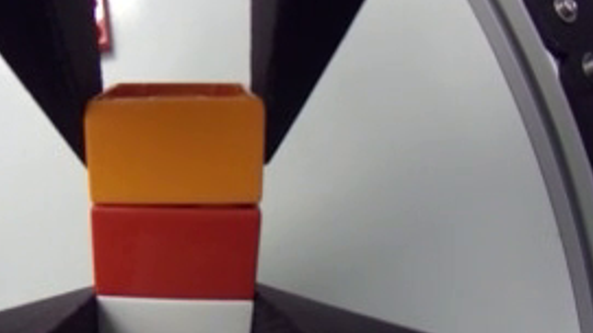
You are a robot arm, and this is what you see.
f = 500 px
> Tell me how far into the scene the spot at x=121, y=250 sits, measured from the camera. (in millimeters) Number only.
92
> Tell me how far into the scene the red brick at x=176, y=248 sits, measured from the camera. (in millimeters) Number only.
94
> Tell me how far into the scene the spot at x=200, y=60 sits, measured from the camera. (in millimeters) Number only.
216
> Tell me how far into the scene the spot at x=84, y=207 sits, measured from the camera. (in millimeters) Number only.
198
> Tell me how far into the scene the spot at x=298, y=86 sits, measured from the camera. (in millimeters) Number only.
81
> Tell me how far into the scene the orange brick at x=176, y=143 sits, measured from the camera. (in millimeters) Number only.
88
